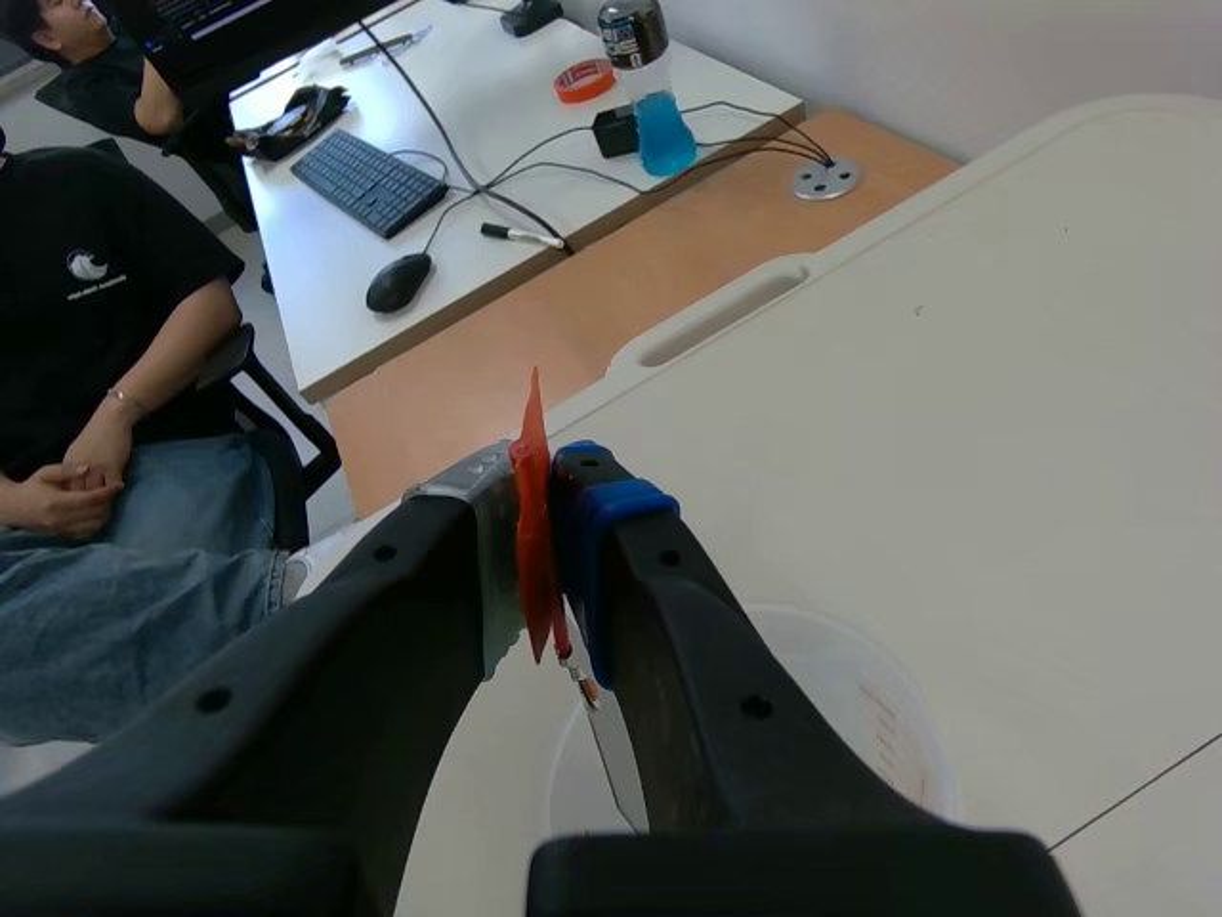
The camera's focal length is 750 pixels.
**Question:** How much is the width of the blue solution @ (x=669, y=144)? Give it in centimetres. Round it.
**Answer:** Roughly 6 centimetres.

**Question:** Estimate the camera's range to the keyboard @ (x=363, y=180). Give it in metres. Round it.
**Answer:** Roughly 1.13 metres.

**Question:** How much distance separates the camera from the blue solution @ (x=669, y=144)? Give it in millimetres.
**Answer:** Roughly 892 millimetres.

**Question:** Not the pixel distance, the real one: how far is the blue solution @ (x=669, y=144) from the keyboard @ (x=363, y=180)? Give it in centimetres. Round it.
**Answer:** Roughly 51 centimetres.

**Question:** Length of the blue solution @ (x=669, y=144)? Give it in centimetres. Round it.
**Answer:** Roughly 9 centimetres.

